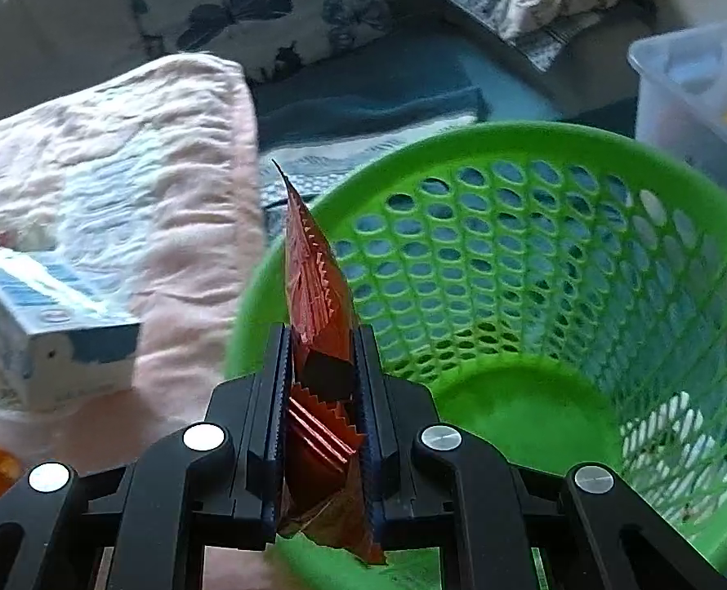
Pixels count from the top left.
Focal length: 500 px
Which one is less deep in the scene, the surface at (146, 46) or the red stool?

I don't see the red stool anywhere in the frame.

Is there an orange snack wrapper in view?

yes

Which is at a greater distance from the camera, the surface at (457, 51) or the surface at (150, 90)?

the surface at (457, 51)

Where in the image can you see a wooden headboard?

This image doesn't seem to have a wooden headboard in it.

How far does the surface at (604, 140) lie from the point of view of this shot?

10.0 inches

